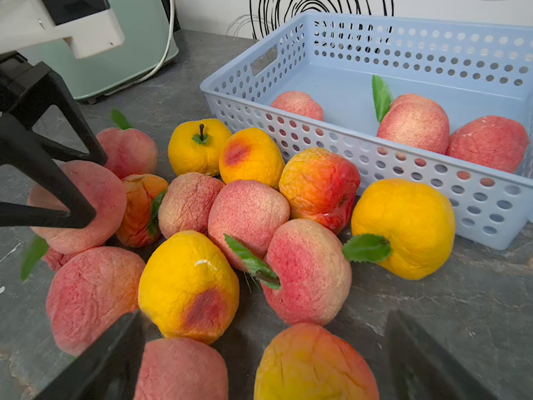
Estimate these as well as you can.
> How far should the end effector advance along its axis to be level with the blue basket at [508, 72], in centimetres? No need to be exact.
roughly 31 centimetres
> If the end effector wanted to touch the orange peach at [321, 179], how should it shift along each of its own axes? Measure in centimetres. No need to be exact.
right: 4 centimetres, down: 3 centimetres and forward: 14 centimetres
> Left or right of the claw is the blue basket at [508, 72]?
right
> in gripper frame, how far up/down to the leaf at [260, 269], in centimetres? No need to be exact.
down: 7 centimetres
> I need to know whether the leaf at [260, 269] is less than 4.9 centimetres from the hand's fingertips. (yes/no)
no
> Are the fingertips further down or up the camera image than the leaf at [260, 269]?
down
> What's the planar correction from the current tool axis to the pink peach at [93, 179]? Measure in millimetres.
left: 133 millimetres and down: 28 millimetres
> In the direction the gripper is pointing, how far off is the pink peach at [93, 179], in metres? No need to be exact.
roughly 0.13 metres
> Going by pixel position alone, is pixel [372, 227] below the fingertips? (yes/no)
no
